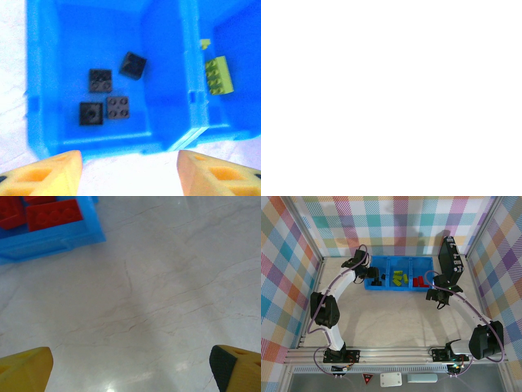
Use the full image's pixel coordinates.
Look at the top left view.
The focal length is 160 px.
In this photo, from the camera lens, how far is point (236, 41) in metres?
0.268

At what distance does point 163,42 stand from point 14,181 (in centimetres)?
19.9

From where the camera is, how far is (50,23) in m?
0.194

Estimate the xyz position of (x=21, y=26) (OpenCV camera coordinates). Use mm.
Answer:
(-150, -101, 222)

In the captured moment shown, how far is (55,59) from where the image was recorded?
0.209 metres

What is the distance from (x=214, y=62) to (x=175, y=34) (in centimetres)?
13.3

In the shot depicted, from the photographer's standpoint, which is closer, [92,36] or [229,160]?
[92,36]

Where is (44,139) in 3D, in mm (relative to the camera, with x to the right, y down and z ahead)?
(-70, 34, 133)

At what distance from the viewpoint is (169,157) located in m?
0.269

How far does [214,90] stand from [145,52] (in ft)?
0.472

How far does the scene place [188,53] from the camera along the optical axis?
16.5cm

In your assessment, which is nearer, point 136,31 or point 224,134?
point 224,134

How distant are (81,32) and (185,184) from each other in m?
0.240

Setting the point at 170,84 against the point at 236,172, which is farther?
the point at 170,84

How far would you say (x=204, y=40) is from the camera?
10.63 inches

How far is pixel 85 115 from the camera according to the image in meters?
0.214

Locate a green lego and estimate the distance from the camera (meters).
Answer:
[219,75], 0.273 meters

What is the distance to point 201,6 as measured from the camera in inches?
10.48
